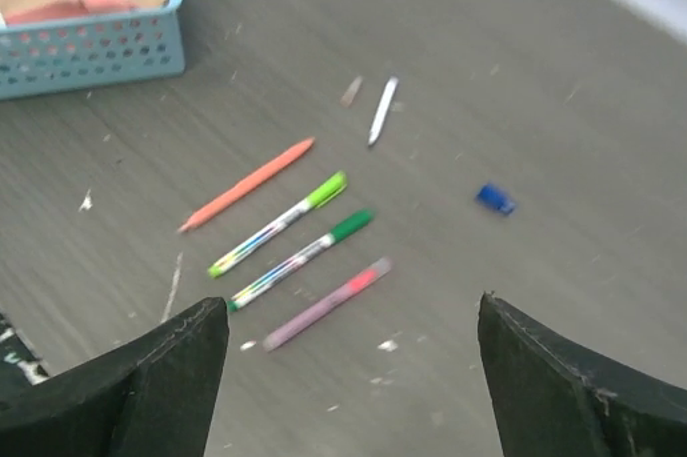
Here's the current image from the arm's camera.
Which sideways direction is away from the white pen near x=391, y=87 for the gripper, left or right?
left
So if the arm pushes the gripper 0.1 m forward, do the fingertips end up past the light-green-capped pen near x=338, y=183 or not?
nope
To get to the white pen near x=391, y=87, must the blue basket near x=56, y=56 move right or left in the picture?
right
